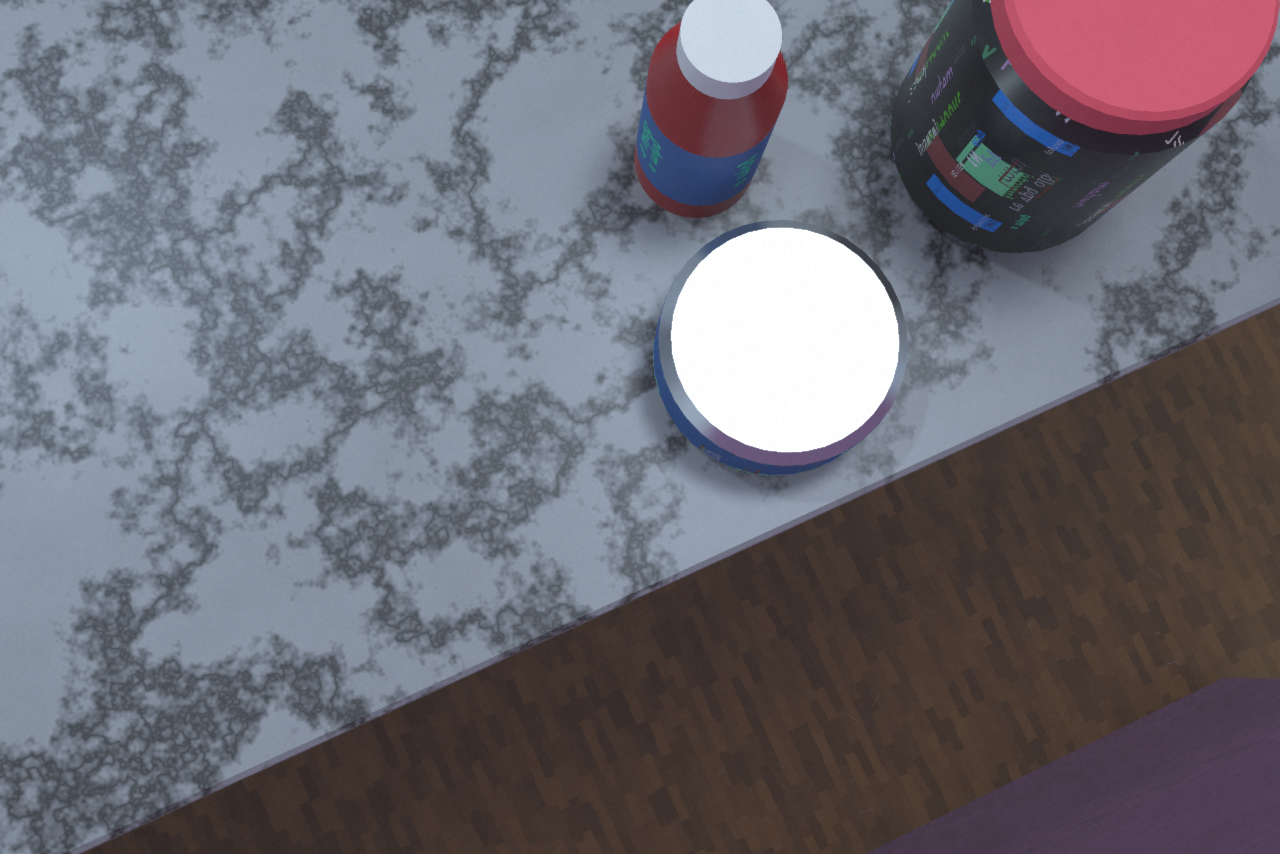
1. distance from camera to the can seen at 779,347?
50.0 cm.
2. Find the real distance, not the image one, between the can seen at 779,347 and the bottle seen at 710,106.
Straight line: 8.9 cm.
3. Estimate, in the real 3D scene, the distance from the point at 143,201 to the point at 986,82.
Somewhere around 29.3 cm.
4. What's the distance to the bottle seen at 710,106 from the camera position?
Roughly 45.2 cm from the viewpoint.
